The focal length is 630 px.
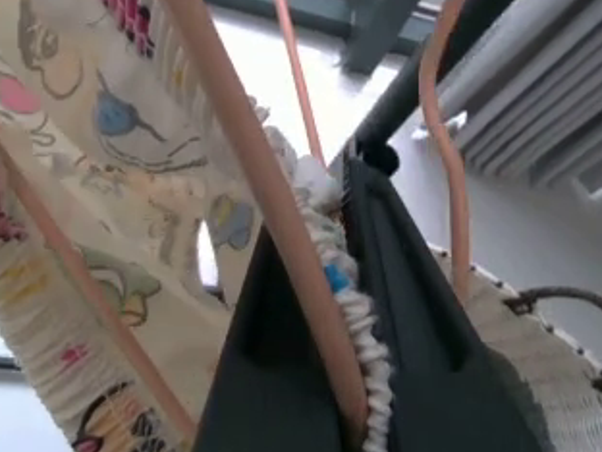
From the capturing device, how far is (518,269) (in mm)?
1222

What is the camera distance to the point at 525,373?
0.837 metres

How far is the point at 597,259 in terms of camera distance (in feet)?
4.205

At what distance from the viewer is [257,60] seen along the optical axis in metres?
1.141

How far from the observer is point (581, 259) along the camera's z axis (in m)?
1.270

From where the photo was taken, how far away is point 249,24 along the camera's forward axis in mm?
1150

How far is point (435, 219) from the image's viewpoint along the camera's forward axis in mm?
1203

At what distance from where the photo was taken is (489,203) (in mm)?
1250

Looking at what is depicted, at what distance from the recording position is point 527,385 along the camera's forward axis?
2.776ft
